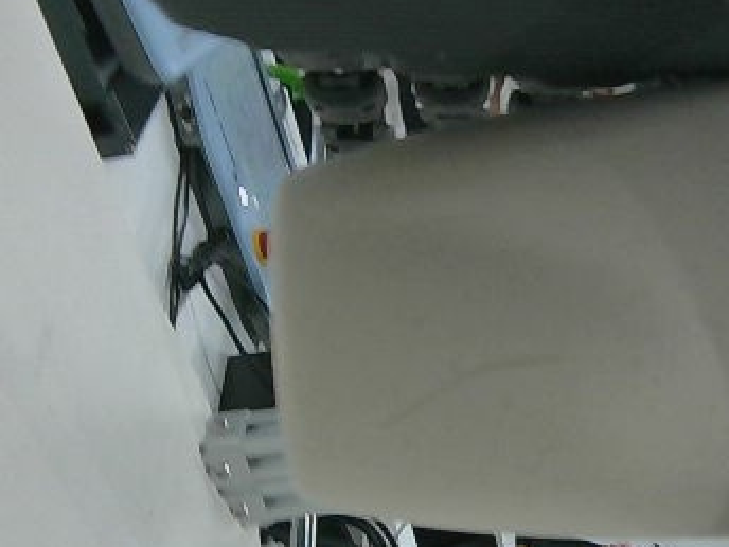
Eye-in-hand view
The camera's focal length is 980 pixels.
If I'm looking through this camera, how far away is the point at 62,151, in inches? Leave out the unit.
18.8
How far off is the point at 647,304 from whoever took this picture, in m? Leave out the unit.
0.112
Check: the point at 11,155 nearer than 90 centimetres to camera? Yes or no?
Yes.
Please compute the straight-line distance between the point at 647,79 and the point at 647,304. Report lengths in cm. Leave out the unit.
2.6
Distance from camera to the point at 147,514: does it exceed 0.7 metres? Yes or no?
No.
